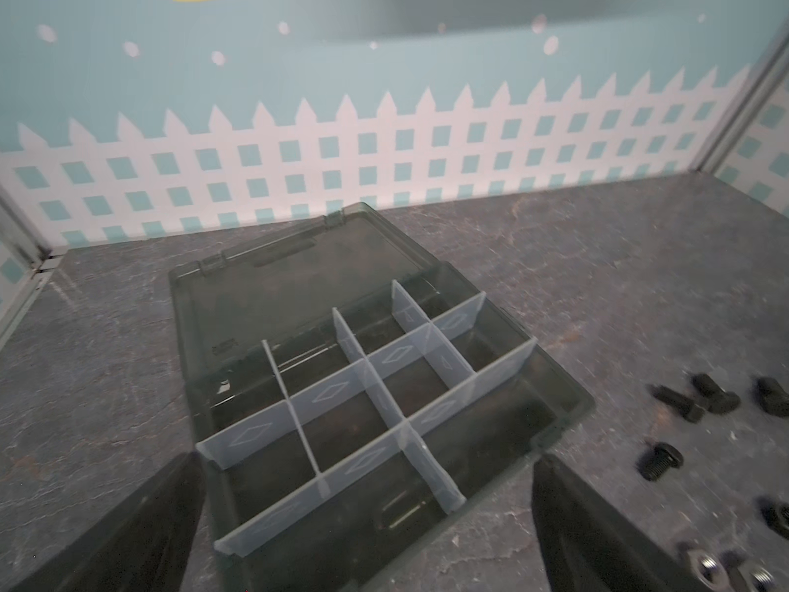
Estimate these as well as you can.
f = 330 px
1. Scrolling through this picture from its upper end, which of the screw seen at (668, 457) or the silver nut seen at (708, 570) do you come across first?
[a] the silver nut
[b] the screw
[b]
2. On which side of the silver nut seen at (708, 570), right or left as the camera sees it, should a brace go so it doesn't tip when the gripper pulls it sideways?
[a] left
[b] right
[a]
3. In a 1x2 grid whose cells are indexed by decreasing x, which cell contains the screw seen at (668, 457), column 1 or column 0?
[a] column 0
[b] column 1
[a]
